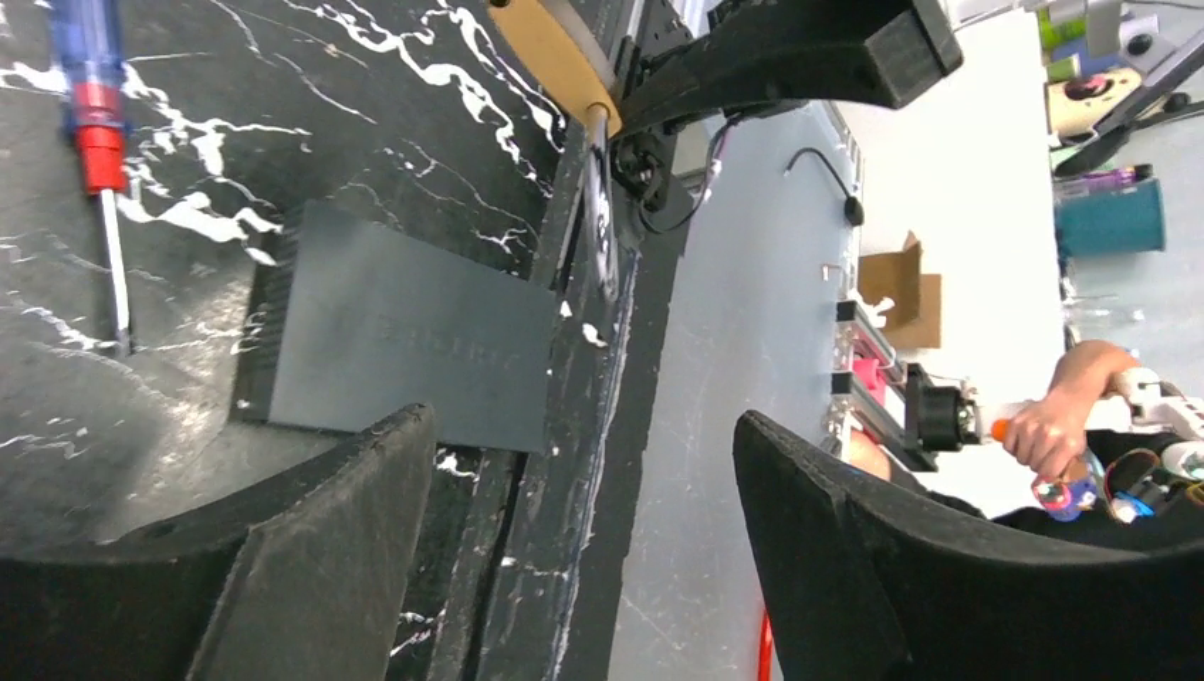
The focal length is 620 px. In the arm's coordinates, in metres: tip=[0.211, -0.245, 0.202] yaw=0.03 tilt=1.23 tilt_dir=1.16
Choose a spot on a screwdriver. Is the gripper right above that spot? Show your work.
Screwdriver: at (85, 31)
Where the gripper would land: (278, 424)
Gap right in the image ≈ -0.075 m
Gap up in the image ≈ 0.140 m
Image right, in the arm's axes = (cos(yaw), sin(yaw)) = (cos(0.03), sin(0.03)) = (1.000, 0.030)
Image up, in the arm's axes = (-sin(yaw), cos(yaw)) = (-0.030, 1.000)
Move = gap right * image right + gap up * image up = -0.075 * (1.000, 0.030) + 0.140 * (-0.030, 1.000) = (-0.079, 0.138) m
Target = tip + move = (0.211, -0.245) + (-0.079, 0.138) = (0.132, -0.107) m
Length of the move = sqrt((-0.079)^2 + 0.138^2) = 0.159 m
Lined up (within 0.02 m)? 0.159 >= 0.02, so no
